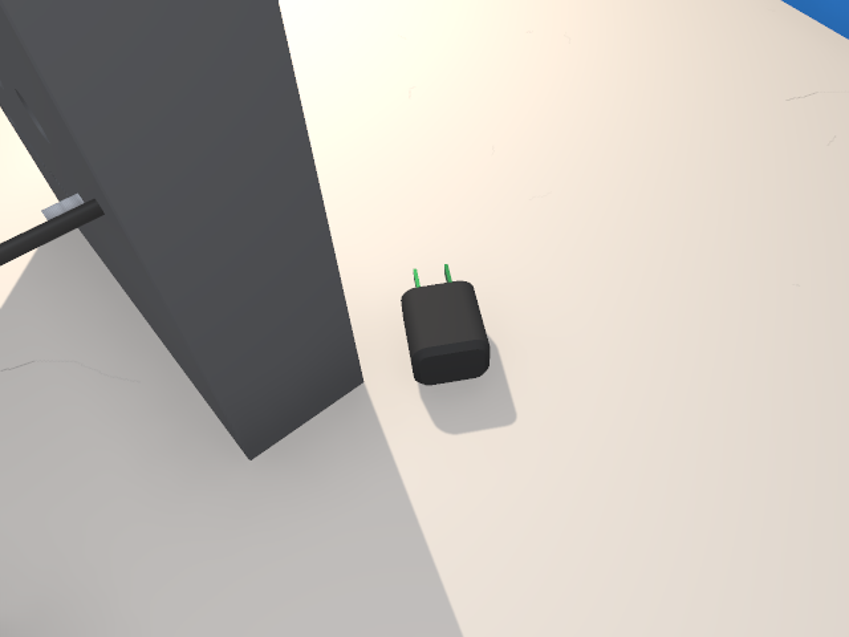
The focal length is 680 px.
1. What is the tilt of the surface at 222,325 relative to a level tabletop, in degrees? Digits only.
90
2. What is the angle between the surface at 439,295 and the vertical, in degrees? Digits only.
90
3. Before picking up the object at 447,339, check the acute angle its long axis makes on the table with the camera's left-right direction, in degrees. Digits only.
81
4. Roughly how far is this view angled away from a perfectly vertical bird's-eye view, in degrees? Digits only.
39
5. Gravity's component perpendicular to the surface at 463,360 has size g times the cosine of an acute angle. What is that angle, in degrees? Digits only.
90
